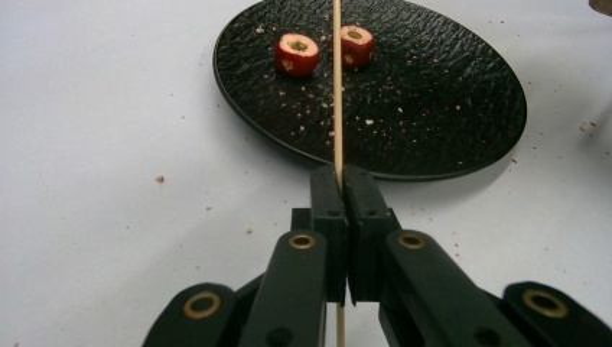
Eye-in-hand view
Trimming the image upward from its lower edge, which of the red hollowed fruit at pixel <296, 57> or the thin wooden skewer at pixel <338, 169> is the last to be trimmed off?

the red hollowed fruit

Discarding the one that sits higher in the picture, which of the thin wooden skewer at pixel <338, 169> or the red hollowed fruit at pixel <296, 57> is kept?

the thin wooden skewer

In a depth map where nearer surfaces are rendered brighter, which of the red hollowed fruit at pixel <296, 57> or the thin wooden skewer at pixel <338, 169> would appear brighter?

the thin wooden skewer

